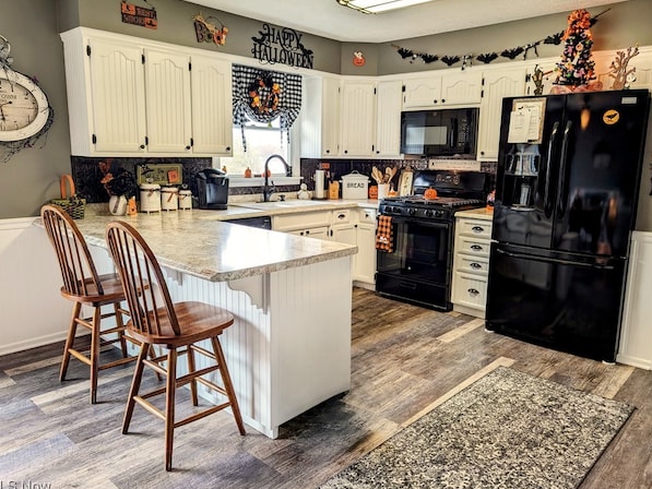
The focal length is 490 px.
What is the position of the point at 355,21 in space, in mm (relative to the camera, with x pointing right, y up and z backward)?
(251, 1893, -4118)

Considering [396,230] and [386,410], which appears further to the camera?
[396,230]

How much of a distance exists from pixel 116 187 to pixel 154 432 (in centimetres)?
196

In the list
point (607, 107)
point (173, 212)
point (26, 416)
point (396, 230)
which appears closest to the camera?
point (26, 416)

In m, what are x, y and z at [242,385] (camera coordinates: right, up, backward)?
(-0.41, -0.70, -2.45)

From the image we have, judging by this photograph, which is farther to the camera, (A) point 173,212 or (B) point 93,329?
(A) point 173,212

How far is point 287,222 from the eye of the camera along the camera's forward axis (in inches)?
163

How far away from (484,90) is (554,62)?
1.93 feet

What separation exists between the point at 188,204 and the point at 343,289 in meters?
1.79

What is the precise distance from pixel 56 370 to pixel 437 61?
398cm

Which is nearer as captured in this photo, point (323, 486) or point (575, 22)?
point (323, 486)

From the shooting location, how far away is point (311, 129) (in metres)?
4.91

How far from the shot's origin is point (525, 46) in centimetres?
402

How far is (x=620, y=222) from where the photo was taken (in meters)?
3.11

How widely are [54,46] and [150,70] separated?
0.61m

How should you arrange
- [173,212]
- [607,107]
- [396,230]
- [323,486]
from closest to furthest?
[323,486] → [607,107] → [173,212] → [396,230]

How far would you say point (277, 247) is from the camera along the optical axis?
245cm

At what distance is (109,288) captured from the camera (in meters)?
2.71

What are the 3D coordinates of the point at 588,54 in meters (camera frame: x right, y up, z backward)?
(1.85, 1.34, -3.41)

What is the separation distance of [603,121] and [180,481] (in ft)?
10.3

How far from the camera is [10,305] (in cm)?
331

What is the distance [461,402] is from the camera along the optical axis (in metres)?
2.73

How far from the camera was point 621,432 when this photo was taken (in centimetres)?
245
